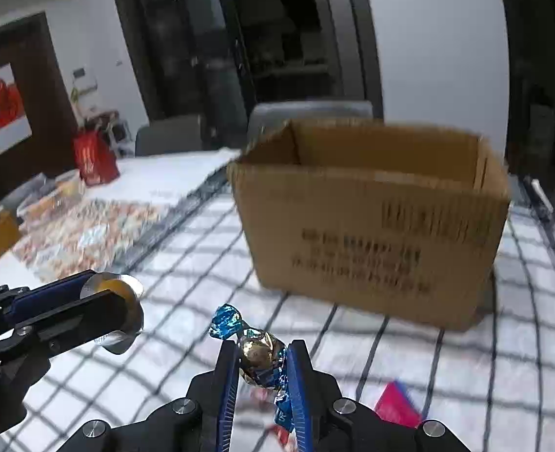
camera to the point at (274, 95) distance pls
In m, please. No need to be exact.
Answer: approximately 3.45 m
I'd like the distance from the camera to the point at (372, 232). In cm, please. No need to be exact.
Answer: approximately 22 cm
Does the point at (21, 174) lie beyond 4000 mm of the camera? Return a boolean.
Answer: false
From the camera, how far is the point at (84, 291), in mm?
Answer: approximately 129 mm
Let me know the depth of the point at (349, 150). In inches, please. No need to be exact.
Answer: approximately 14 in
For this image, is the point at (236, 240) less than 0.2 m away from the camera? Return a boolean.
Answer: false
